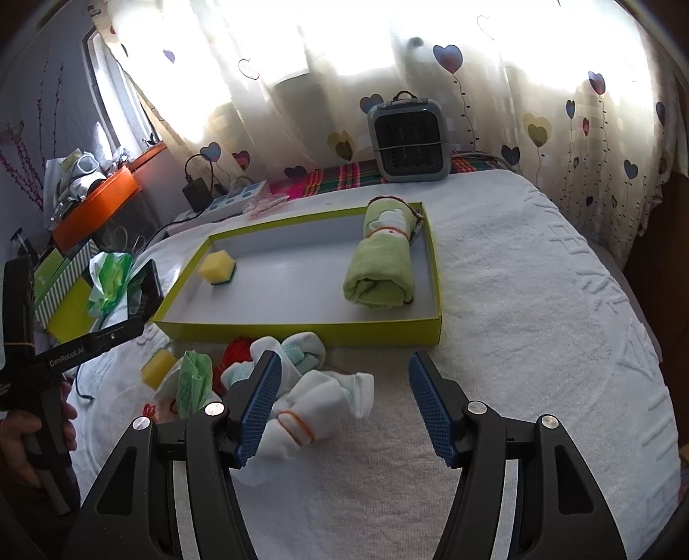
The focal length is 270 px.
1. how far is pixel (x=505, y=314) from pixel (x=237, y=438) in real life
198mm
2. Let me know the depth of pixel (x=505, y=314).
180mm
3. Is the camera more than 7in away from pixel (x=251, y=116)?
Yes
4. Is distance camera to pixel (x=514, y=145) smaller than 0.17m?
No
